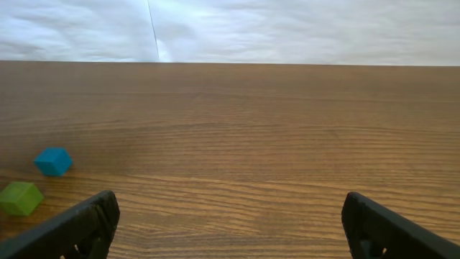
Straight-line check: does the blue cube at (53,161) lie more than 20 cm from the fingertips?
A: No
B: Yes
B: Yes
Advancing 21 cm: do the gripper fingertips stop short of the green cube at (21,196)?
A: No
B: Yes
A: No
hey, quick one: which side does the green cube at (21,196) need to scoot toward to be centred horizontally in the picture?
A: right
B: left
A: right
